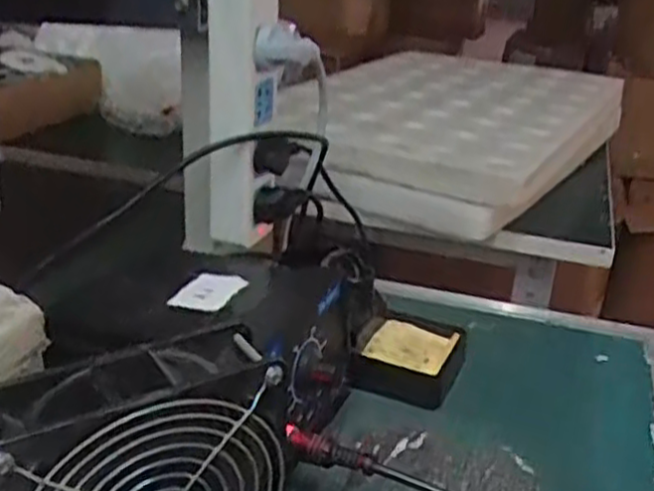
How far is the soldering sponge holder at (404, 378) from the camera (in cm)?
52.1
